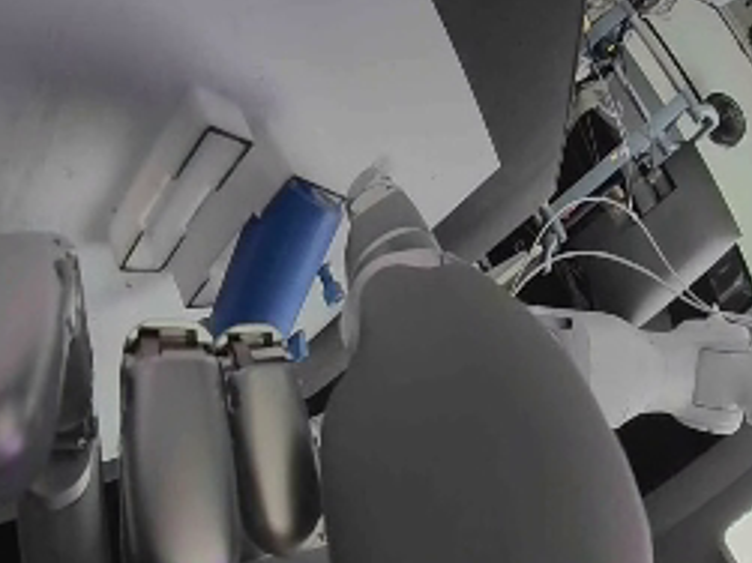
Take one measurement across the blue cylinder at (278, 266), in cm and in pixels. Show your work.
Physical size ≈ 3.0 cm
Edges: (238, 247), (314, 283)
Apparent size = √((314 - 238)² + (283 - 247)²) = 84 px
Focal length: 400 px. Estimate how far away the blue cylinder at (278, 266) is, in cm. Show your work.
Depth = focal length · physical size / apparent size = 400 · 3.0 / 84 = 14.3 cm
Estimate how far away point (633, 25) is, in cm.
98.1
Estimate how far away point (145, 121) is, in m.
0.104
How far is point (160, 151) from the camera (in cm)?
11.2
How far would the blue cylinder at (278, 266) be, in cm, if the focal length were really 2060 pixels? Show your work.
Depth = focal length · physical size / apparent size = 2060 · 3.0 / 84 = 73.6 cm
